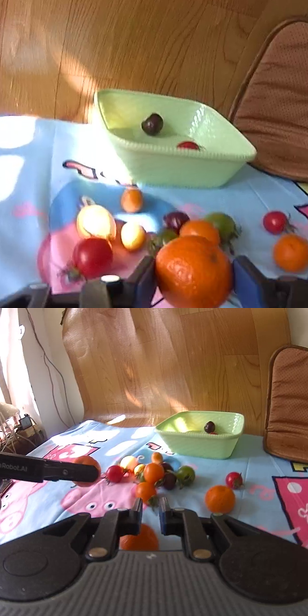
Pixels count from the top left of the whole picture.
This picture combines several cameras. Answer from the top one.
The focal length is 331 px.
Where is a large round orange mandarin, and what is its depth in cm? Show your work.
Pixel: (193, 274)
Endpoints: (155, 274), (231, 274)
Size in pixels = 231 - 155 = 76 px
True size ~ 3.4 cm
Distance from the camera = focal length * true size / size in pixels = 331 * 3.4 / 76 = 14.8 cm
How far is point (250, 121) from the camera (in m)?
0.557
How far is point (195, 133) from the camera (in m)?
0.479
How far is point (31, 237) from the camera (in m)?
0.234
